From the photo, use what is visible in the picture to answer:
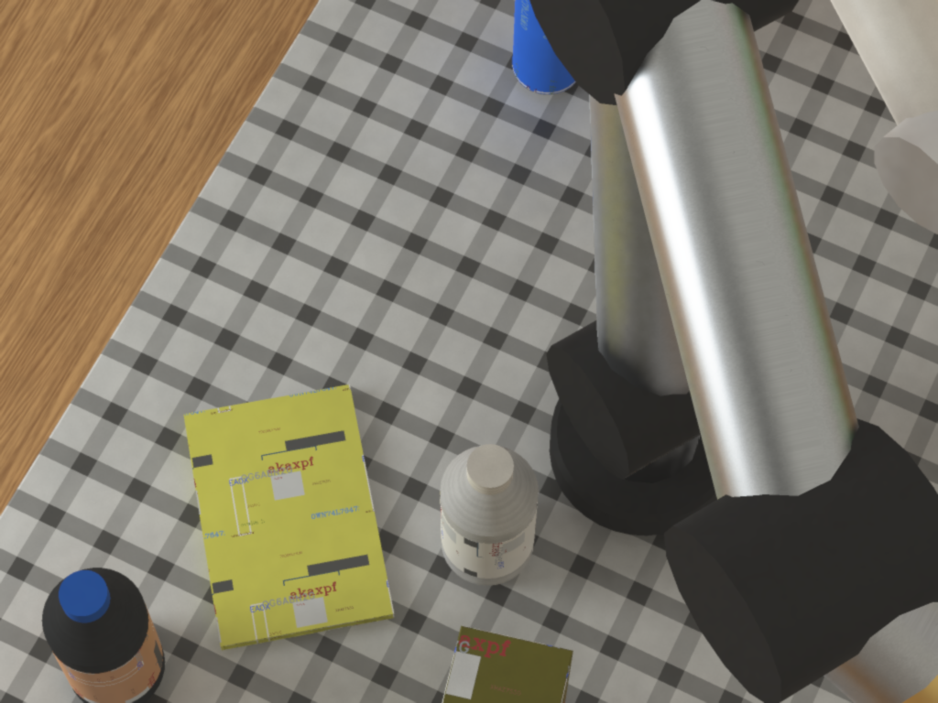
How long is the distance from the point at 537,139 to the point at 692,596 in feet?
2.18

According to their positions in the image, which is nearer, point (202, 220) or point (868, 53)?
point (868, 53)

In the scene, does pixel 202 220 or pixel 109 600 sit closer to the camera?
pixel 109 600

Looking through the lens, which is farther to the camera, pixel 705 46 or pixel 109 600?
pixel 109 600

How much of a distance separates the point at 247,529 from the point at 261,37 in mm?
1325

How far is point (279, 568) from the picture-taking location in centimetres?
156.4

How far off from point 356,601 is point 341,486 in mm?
85

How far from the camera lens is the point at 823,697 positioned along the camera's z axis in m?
1.54

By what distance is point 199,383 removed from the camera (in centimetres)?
163.2

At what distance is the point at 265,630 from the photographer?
1546 millimetres

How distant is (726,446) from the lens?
108.8 cm

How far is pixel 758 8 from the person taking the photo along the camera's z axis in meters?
1.13

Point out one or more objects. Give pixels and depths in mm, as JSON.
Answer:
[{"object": "bottle", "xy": [488, 514], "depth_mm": 1472}]

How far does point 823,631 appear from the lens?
105.4 cm

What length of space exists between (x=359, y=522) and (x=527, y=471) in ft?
0.49

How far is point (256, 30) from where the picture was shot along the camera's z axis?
2800 millimetres

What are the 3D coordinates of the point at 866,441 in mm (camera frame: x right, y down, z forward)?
(189, 43, 1084)

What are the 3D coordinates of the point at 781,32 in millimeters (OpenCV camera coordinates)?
(241, -246, 1759)
